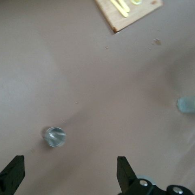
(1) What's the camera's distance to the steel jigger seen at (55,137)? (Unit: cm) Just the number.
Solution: 50.6
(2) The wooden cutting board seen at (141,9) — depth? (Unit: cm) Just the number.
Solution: 67.5
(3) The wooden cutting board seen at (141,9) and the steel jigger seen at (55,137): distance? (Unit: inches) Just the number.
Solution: 25.0
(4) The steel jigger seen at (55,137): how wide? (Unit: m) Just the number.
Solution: 0.068
